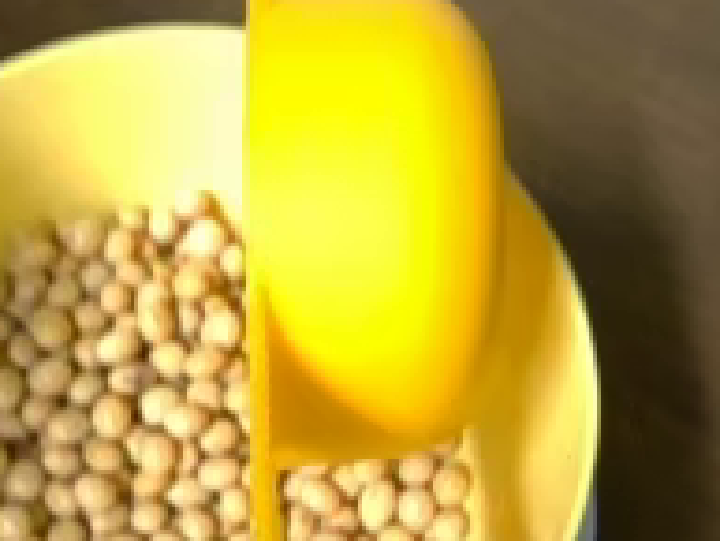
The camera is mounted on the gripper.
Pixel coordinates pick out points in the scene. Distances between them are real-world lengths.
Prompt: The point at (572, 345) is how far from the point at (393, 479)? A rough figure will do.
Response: 4 cm

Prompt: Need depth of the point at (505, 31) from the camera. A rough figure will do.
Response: 31 cm

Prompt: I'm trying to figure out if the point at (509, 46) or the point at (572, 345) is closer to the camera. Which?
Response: the point at (572, 345)

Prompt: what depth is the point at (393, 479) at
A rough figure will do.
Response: 20 cm

